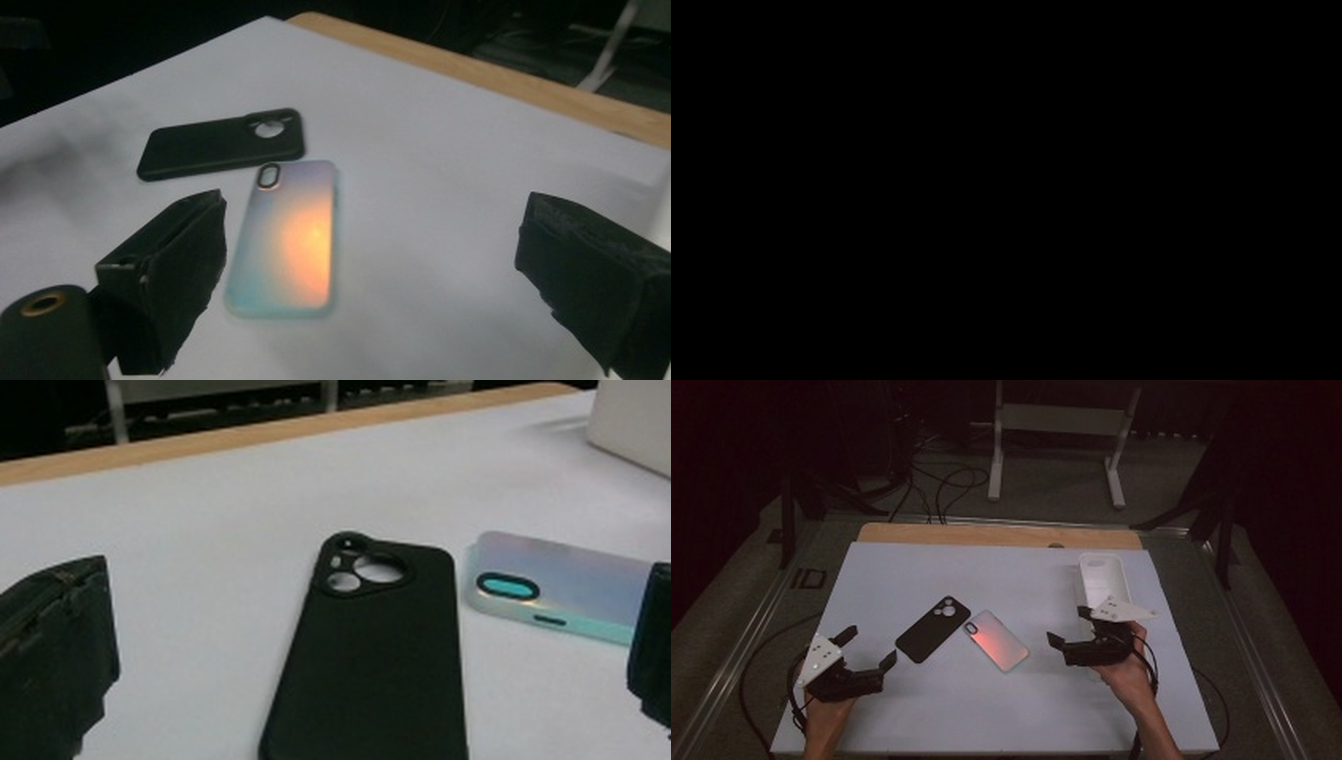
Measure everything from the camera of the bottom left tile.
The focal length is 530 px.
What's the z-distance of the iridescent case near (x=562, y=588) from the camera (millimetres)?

~292 millimeters.

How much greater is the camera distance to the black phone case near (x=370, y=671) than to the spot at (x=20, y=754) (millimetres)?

~164 millimeters.

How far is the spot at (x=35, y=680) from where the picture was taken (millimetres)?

~68 millimeters.

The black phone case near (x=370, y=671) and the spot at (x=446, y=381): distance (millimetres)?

~2806 millimeters.

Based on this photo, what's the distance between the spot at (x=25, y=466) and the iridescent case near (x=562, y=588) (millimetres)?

~423 millimeters.

